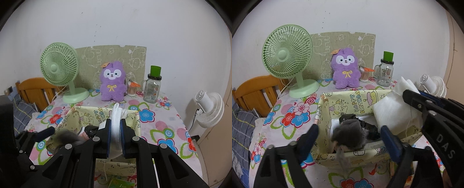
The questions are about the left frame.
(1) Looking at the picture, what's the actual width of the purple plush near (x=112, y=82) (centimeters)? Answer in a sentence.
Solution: The width across the purple plush near (x=112, y=82) works out to 12cm.
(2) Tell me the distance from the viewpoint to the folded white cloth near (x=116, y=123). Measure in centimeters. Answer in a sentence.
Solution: From the lens, the folded white cloth near (x=116, y=123) is about 11cm away.
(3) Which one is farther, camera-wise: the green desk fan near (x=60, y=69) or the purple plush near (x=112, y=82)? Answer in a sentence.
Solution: Of the green desk fan near (x=60, y=69) and the purple plush near (x=112, y=82), the camera is farther from the purple plush.
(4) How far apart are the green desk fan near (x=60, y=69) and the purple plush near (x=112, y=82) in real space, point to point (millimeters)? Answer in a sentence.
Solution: As the crow flies, the green desk fan near (x=60, y=69) to the purple plush near (x=112, y=82) is 251mm.
